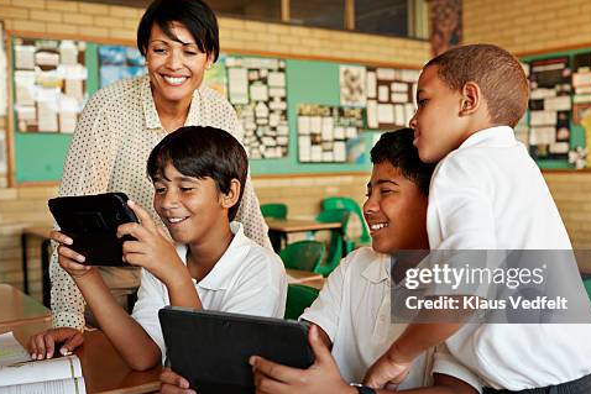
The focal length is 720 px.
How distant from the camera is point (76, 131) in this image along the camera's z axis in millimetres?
2145

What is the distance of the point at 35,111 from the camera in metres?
5.71

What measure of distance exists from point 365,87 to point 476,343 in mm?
6510

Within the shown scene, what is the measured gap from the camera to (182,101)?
7.15ft

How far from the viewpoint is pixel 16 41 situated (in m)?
5.63

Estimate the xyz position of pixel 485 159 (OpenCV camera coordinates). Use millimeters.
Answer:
(314, -61, 1180)

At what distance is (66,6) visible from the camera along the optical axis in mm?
5836

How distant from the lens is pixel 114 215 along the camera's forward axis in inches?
57.1

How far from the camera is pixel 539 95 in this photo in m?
6.81

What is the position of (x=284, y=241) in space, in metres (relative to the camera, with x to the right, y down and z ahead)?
(-0.08, 0.36, 5.77)

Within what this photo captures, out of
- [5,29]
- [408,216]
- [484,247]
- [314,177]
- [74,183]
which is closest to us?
[484,247]

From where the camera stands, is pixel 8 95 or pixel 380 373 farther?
pixel 8 95

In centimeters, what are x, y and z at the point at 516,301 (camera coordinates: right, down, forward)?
(37, 18, 120)

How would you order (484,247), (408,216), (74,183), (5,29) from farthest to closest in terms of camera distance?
(5,29) → (74,183) → (408,216) → (484,247)

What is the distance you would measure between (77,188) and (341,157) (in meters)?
5.45

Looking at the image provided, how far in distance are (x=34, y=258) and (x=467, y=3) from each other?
4.98 meters

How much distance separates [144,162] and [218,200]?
50cm

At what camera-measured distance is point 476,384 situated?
1.23 m

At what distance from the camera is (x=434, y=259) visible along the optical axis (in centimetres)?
116

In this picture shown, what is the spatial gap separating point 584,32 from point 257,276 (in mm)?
5726

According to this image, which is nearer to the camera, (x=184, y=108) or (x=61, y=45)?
(x=184, y=108)

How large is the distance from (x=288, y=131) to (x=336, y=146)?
2.02 feet

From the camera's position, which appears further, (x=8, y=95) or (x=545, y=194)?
(x=8, y=95)
